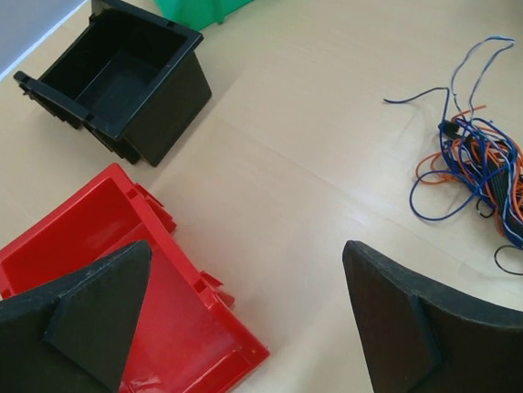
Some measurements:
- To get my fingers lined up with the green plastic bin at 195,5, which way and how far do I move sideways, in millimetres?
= left: 62
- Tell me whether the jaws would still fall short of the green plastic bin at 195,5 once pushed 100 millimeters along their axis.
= Yes
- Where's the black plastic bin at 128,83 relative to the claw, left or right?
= left
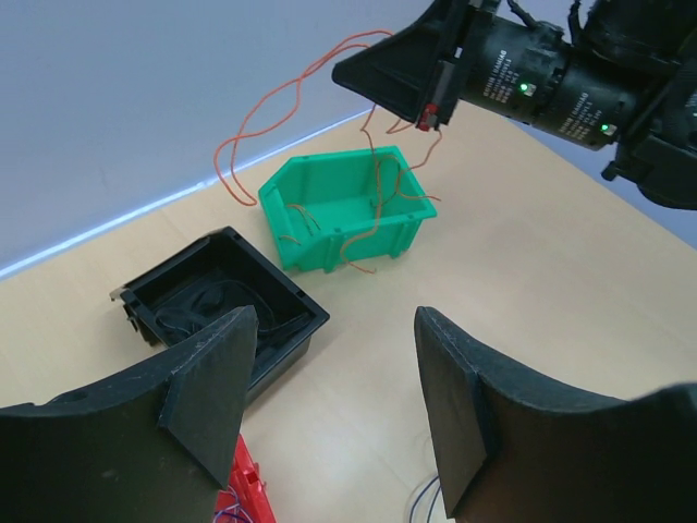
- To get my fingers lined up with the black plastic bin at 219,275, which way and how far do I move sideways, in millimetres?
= left: 141
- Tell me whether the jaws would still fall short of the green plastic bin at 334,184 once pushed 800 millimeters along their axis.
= No
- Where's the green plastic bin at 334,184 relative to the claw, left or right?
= left
